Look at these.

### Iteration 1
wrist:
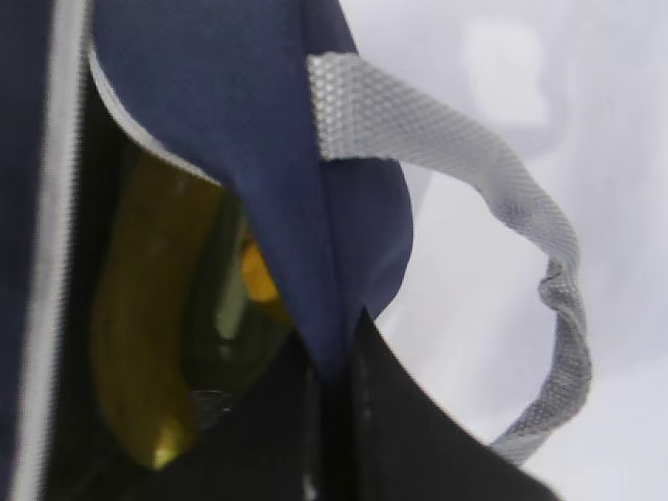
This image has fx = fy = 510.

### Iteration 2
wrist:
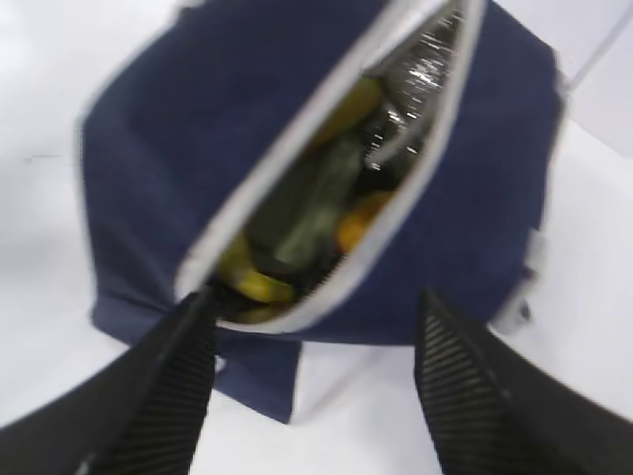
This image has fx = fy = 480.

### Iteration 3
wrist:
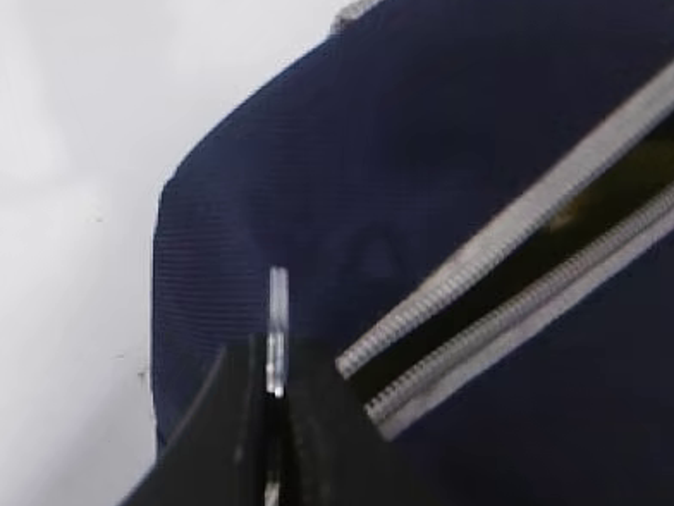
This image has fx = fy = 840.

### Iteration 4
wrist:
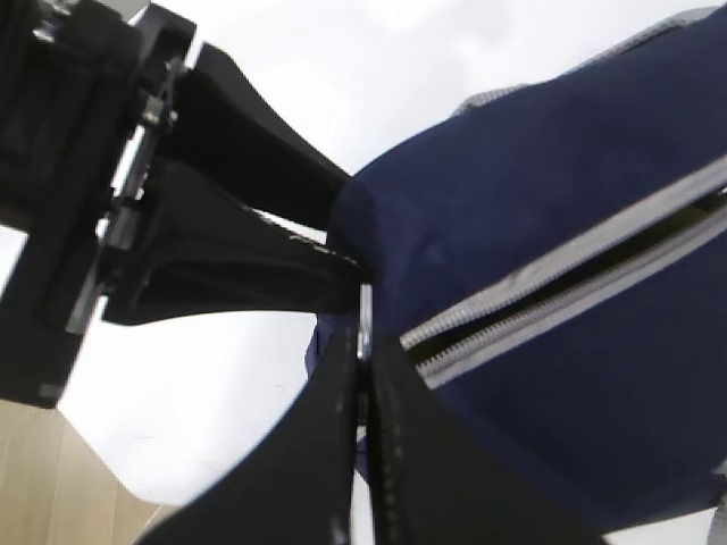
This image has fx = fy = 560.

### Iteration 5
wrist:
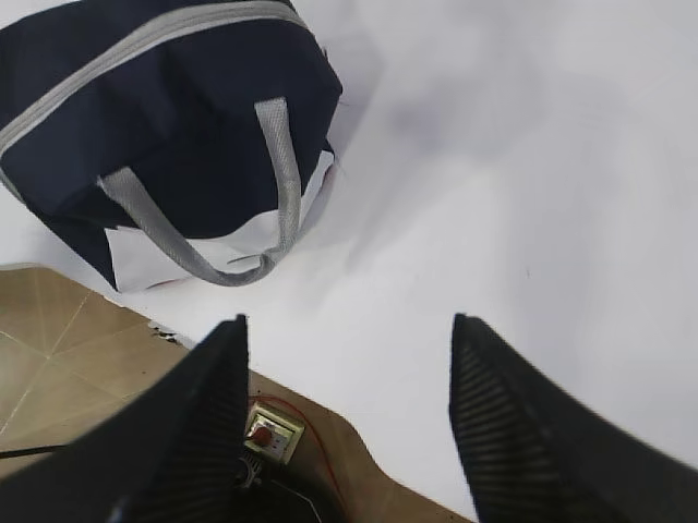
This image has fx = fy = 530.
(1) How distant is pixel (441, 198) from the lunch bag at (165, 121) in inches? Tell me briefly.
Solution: Looks like 10.4 in.
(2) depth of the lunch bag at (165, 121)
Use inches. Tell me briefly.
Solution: The lunch bag at (165, 121) sits about 12.4 in away.
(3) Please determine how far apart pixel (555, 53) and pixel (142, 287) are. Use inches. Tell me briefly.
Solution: Estimated: 17.8 in.
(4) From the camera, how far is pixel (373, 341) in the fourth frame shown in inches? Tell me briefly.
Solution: The depth is 4.3 in.
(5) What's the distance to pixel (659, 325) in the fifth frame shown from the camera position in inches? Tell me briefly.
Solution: 17.5 in or so.
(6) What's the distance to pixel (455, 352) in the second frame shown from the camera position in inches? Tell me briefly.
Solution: 3.6 in or so.
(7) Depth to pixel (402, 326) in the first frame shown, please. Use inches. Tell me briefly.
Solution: 12.7 in, roughly.
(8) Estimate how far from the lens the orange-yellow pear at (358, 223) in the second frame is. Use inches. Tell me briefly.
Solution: It's 12.8 in away.
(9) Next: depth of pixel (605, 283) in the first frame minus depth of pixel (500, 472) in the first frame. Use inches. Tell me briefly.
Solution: Pixel (605, 283) in the first frame sits 9.7 in further back.
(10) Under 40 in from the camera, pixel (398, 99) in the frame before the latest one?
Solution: yes
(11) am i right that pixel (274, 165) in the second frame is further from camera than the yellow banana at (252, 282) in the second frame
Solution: no
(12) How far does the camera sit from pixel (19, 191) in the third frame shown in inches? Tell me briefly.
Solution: Roughly 18.5 in from the viewpoint.
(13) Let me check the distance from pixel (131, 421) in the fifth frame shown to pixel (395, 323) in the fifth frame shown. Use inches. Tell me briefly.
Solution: Just about 15.4 in.
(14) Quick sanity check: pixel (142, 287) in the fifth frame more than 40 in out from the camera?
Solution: no
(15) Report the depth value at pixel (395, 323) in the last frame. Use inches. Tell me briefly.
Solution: Roughly 18.1 in.
